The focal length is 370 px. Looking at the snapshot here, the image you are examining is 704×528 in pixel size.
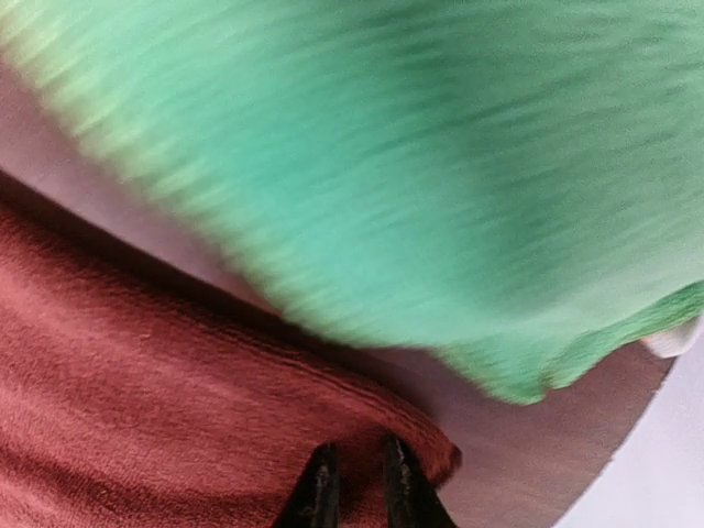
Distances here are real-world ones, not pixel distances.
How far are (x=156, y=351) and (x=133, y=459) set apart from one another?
0.034 m

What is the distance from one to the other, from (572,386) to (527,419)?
2.0cm

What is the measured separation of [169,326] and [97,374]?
0.083 ft

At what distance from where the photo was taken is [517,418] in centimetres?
10.6

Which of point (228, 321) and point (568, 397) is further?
point (568, 397)

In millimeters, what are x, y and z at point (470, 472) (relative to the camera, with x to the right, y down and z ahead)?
(38, 71, 108)

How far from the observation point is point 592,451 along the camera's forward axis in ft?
0.404

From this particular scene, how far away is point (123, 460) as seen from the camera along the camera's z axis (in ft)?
0.247

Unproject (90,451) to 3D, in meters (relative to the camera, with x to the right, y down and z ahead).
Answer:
(-0.071, 0.051, 0.073)

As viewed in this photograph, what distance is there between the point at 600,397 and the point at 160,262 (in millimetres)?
150

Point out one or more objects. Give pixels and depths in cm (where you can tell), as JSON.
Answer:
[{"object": "rust-red towel", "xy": [165, 385], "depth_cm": 7.7}, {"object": "green towel", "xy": [440, 165]}]

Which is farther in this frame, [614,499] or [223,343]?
[614,499]

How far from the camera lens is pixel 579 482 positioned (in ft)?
0.420

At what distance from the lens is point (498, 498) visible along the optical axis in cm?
11.6

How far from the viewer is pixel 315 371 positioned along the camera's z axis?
0.084 metres

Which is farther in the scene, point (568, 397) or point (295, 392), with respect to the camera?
point (568, 397)

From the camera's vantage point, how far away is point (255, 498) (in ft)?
0.278

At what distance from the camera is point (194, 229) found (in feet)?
0.241
